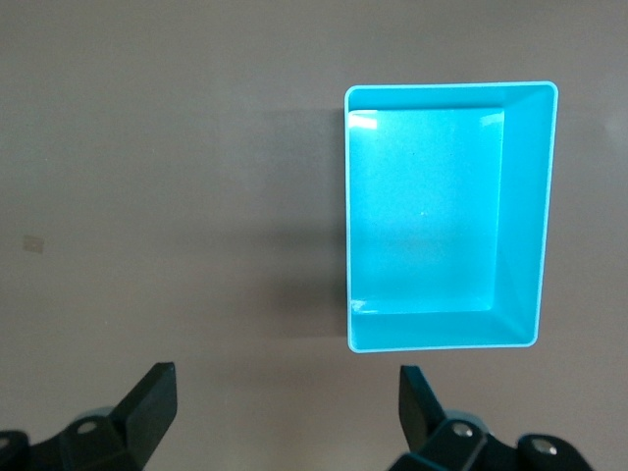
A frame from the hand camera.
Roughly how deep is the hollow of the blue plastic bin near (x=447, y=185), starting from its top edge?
4 in
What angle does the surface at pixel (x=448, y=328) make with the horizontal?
87 degrees
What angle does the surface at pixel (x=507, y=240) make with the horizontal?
86 degrees
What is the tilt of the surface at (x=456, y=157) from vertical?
89 degrees
